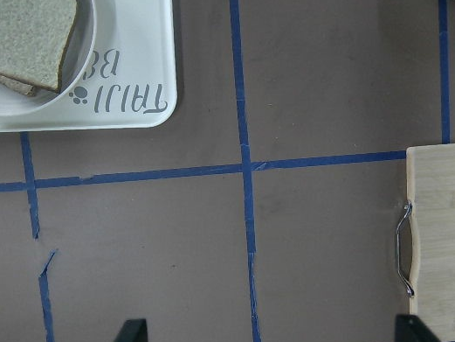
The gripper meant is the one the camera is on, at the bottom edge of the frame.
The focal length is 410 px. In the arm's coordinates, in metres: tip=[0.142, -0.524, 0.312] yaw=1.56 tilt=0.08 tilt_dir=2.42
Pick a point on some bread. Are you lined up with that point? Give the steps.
Bread: pixel (16, 13)
Spot straight below the gripper: (235, 216)
Gap right in the picture ≈ -0.210 m
Gap up in the picture ≈ 0.214 m
Picture right, in the arm's axes = (cos(yaw), sin(yaw)) = (cos(1.56), sin(1.56)) = (0.011, 1.000)
Picture up, in the arm's axes = (-sin(yaw), cos(yaw)) = (-1.000, 0.011)
Move = gap right × picture right + gap up × picture up = -0.210 × (0.011, 1.000) + 0.214 × (-1.000, 0.011) = (-0.216, -0.208) m
Target = tip + move = (0.142, -0.524) + (-0.216, -0.208) = (-0.074, -0.732) m
Length of the move = √((-0.216)² + (-0.208)²) = 0.300 m
Lined up (within 0.02 m)? 0.300 ≥ 0.02, so no
